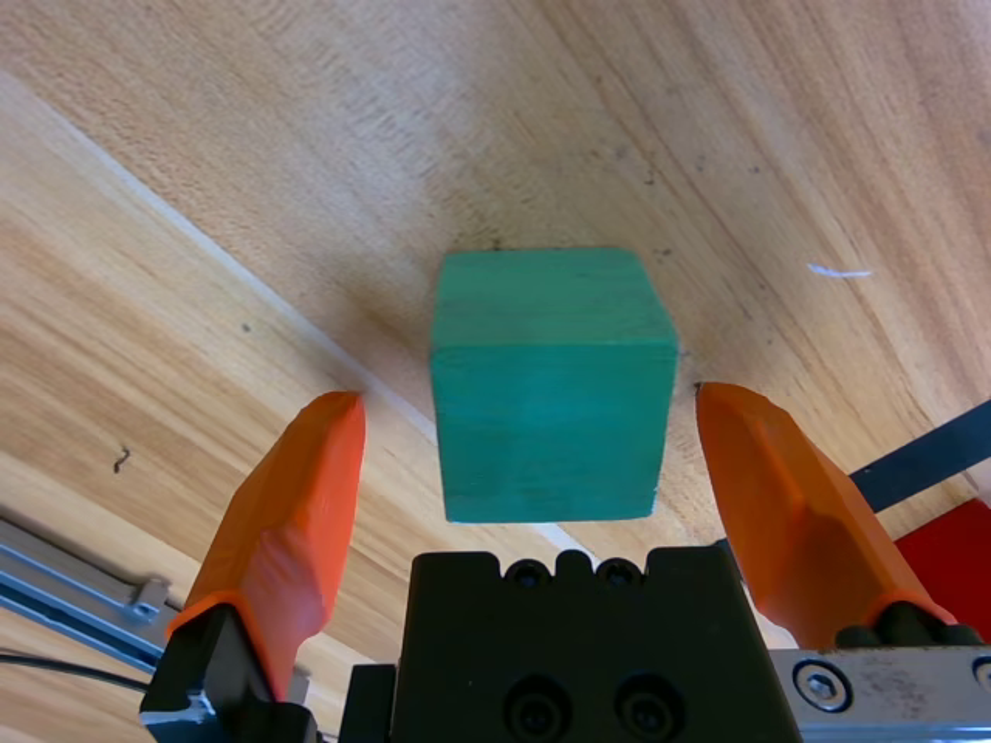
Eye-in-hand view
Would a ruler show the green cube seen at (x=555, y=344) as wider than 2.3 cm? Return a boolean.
true

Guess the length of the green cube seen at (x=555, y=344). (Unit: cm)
5.5 cm

